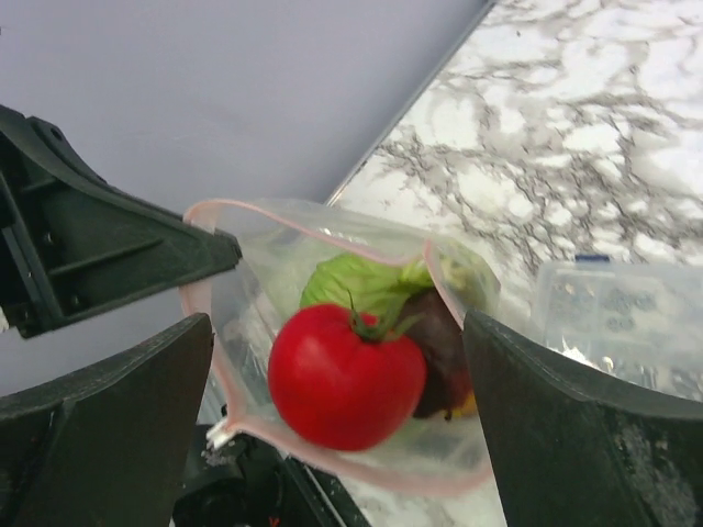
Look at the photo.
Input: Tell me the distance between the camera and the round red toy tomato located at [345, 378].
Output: 19.9 cm.
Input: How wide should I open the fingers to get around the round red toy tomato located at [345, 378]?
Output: 7.9 cm.
